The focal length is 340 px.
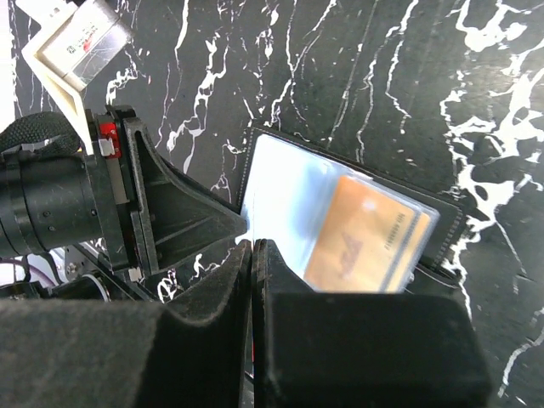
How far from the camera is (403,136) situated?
20.2 cm

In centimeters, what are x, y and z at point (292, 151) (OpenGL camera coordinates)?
(1.4, 3.9, -23.5)

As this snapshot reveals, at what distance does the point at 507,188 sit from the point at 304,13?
16.4 cm

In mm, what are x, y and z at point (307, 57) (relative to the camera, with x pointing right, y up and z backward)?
(24, 102, -226)

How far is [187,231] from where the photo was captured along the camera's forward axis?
0.232 meters

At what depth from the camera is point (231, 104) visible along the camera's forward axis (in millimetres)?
270

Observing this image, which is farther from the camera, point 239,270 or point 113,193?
point 113,193

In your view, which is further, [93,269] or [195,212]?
[93,269]

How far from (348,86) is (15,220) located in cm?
20.9

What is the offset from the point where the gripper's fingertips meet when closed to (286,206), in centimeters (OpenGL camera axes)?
(1.8, 1.8, -9.7)

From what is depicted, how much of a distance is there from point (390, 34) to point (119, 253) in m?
0.207

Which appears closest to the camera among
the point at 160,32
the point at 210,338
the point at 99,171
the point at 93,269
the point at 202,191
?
the point at 210,338

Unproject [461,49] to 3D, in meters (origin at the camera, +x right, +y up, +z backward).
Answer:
(0.101, 0.084, -0.177)

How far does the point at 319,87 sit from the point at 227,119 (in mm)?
85

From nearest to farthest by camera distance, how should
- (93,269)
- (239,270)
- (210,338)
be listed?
(210,338) → (239,270) → (93,269)

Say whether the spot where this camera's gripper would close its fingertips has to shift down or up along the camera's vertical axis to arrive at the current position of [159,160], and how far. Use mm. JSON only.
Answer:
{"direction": "up", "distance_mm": 45}

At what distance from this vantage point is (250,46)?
249mm

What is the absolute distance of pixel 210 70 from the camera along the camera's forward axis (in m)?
0.275

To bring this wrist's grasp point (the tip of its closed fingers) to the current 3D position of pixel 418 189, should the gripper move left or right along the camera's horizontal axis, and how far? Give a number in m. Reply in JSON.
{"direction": "right", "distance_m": 0.097}

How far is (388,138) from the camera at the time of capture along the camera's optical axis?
0.207 meters

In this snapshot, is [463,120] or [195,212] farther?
[195,212]

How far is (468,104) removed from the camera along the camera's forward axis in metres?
0.180

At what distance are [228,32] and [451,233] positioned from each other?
0.707 ft

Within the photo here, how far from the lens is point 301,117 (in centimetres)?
23.8

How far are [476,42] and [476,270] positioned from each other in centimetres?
12.5

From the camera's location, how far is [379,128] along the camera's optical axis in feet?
0.686

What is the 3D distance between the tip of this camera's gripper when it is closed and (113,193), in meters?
0.095
